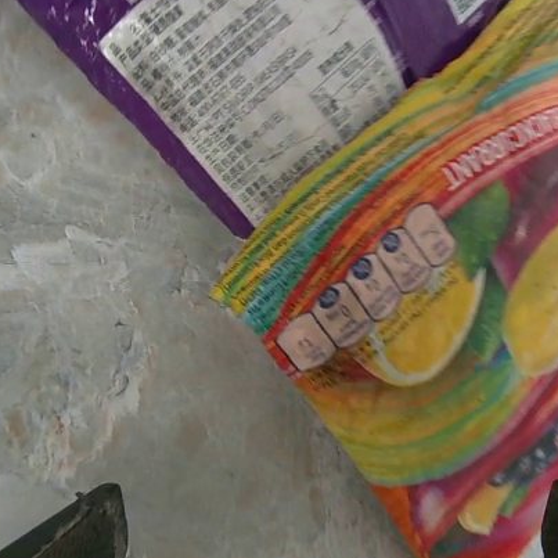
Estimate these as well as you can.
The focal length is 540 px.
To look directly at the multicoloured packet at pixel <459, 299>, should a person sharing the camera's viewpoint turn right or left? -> right
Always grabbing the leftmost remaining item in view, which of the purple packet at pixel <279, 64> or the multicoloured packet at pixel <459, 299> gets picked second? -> the multicoloured packet
